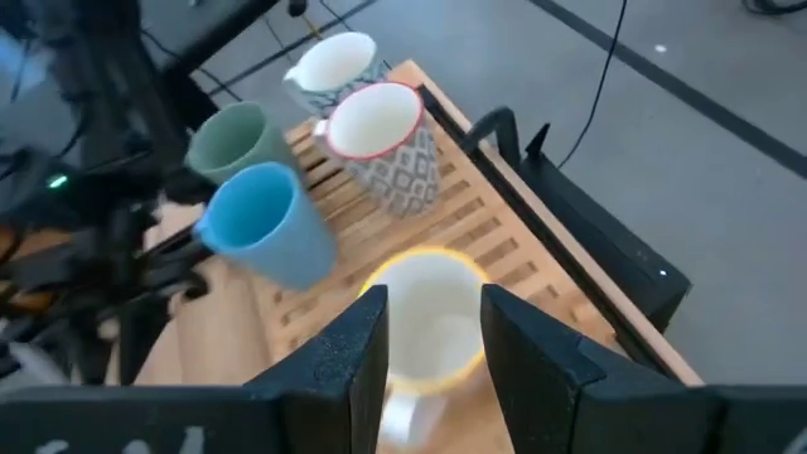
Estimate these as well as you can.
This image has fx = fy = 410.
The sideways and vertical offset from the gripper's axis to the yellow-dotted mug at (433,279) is 0.4 inches right and 2.7 inches down.
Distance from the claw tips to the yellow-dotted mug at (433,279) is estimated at 6.3 inches.
